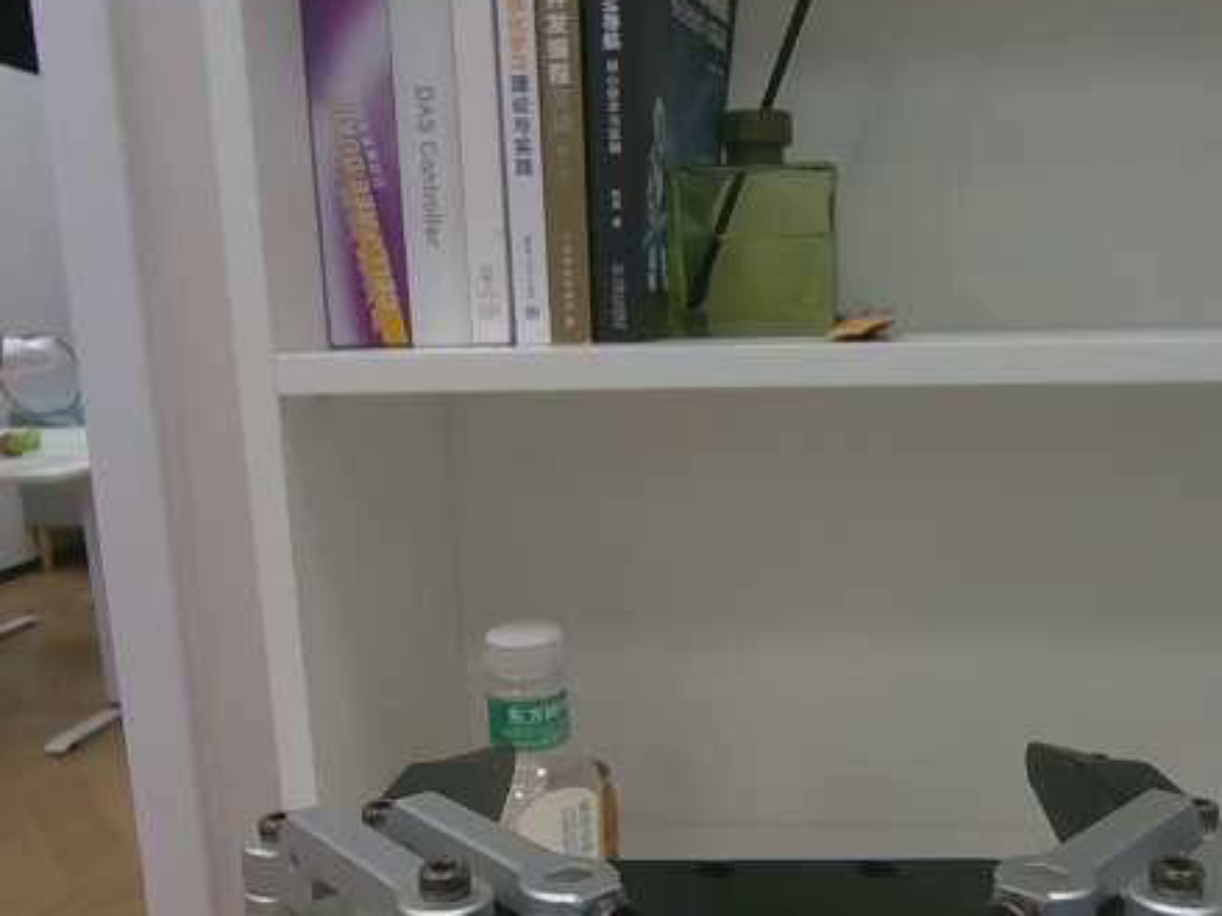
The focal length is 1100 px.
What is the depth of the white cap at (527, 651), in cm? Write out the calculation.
Actual size: about 3.6 cm
Edge pixels: (485, 651), (560, 651)
Apparent size = 560 - 485 = 75 px
Distance = focal length * actual size / apparent size = 1100 * 3.6 / 75 = 52.8 cm
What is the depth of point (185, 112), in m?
0.718
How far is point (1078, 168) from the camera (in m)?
0.672
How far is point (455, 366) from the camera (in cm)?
48.7
